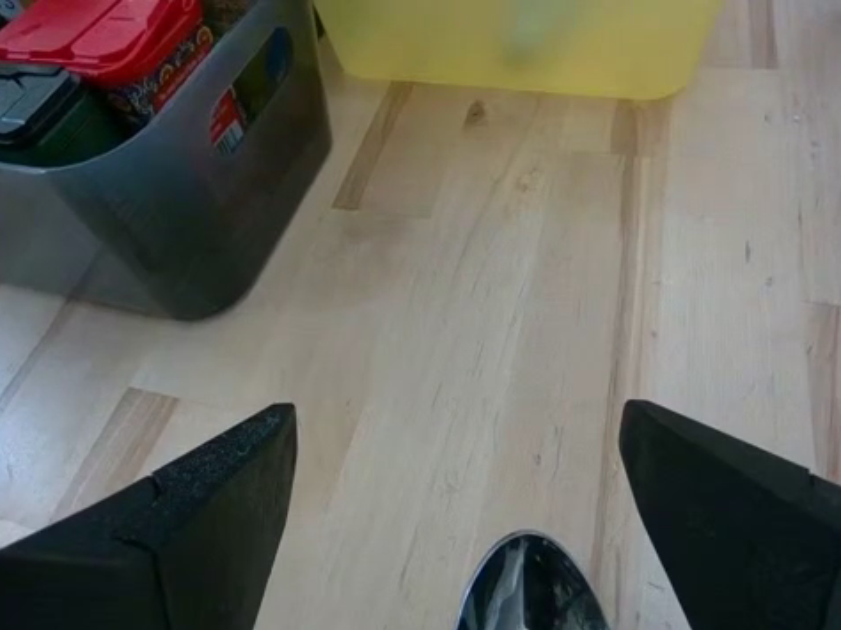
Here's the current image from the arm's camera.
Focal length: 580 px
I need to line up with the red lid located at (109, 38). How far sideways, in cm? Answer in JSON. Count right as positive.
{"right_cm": -10.2}
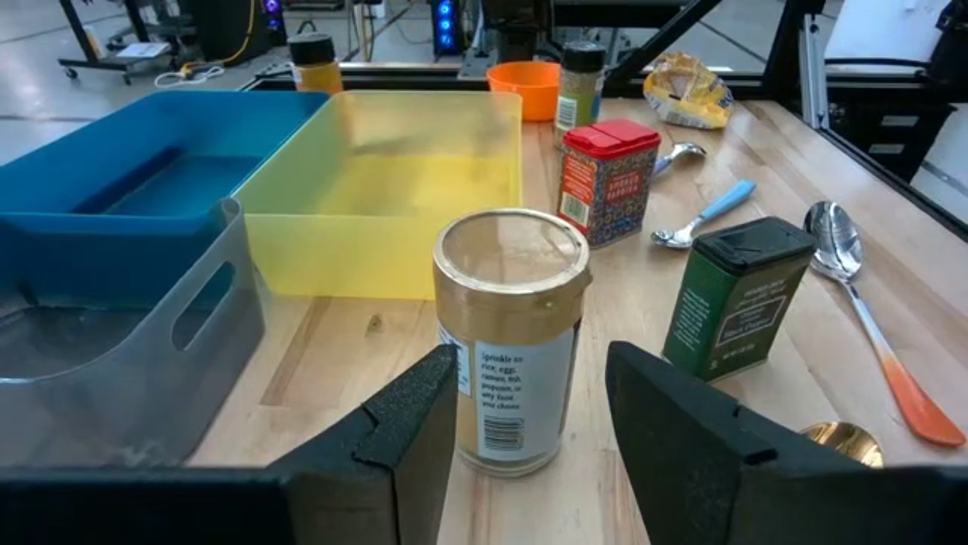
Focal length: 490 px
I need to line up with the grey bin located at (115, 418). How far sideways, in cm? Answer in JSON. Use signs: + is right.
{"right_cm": -15.7}
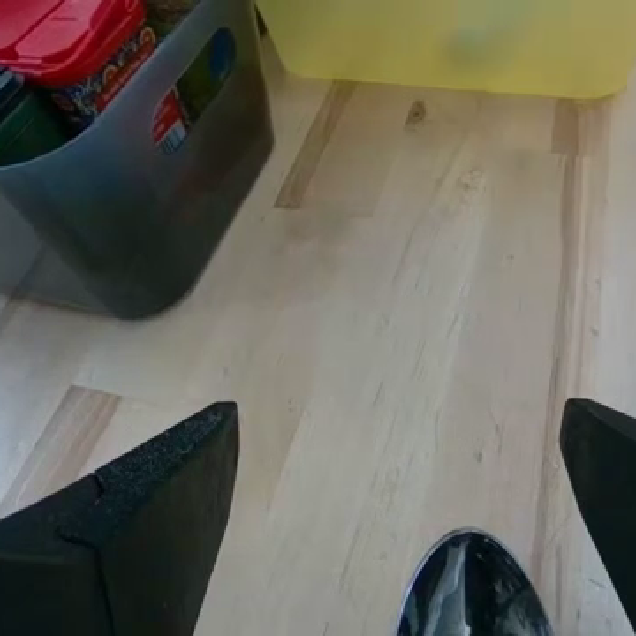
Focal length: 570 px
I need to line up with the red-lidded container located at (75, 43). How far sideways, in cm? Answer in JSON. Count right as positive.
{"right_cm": -9.3}
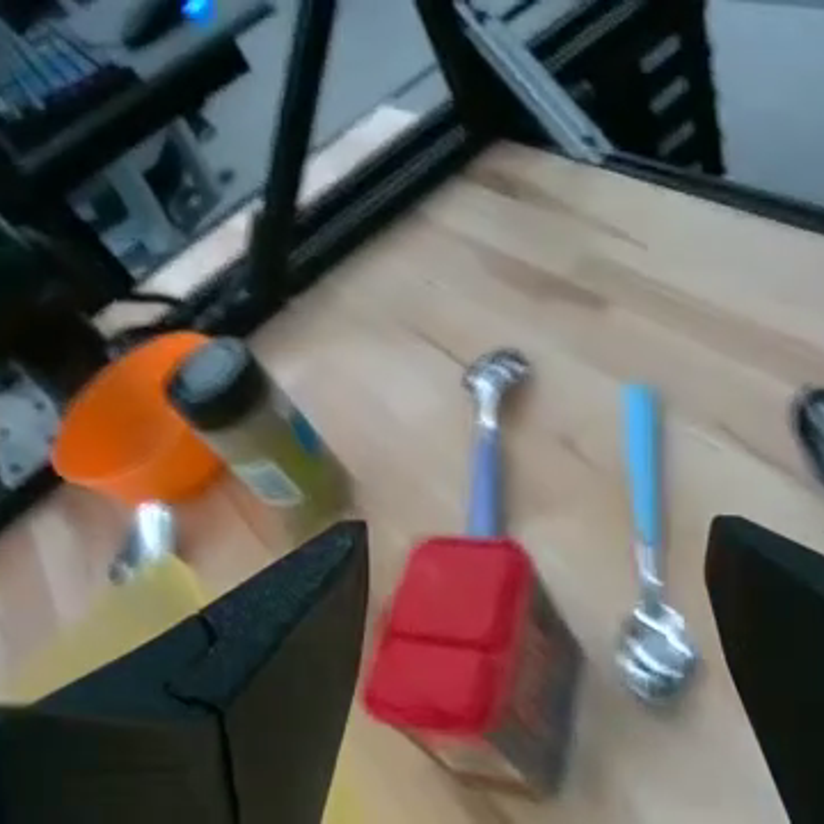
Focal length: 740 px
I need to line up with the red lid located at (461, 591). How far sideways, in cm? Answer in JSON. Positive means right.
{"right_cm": -1.4}
